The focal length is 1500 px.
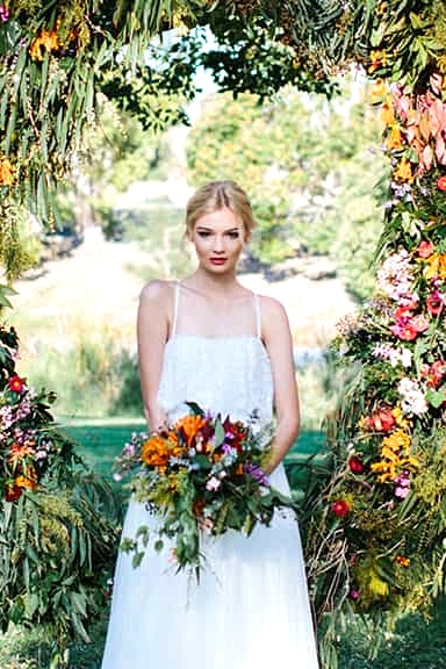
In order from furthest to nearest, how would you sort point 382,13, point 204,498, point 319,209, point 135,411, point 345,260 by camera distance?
1. point 319,209
2. point 345,260
3. point 135,411
4. point 382,13
5. point 204,498

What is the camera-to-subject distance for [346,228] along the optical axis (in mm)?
34397

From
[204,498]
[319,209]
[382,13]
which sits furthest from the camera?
[319,209]

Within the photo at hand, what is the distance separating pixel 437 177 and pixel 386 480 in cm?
112

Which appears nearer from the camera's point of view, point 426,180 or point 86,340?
point 426,180

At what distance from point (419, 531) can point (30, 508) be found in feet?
4.61

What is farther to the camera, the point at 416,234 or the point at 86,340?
the point at 86,340

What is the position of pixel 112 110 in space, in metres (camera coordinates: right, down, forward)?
(-0.48, -0.97, 6.50)

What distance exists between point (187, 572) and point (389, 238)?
61.1 inches

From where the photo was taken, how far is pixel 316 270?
42654mm

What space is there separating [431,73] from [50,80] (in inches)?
54.5

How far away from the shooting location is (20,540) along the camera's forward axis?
5.29 metres

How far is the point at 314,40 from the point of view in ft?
18.5

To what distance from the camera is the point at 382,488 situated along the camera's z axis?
5.48 meters

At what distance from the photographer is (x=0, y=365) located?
5443 millimetres

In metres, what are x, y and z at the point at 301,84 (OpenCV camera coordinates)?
(0.55, -1.75, 10.53)

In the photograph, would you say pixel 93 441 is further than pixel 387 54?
Yes

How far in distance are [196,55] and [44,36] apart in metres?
5.54

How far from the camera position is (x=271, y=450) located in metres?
4.73

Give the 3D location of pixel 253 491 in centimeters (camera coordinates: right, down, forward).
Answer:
(9, 48, 460)

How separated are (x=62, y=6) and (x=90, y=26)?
0.12 meters

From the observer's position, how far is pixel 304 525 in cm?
550

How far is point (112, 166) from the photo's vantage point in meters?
44.7
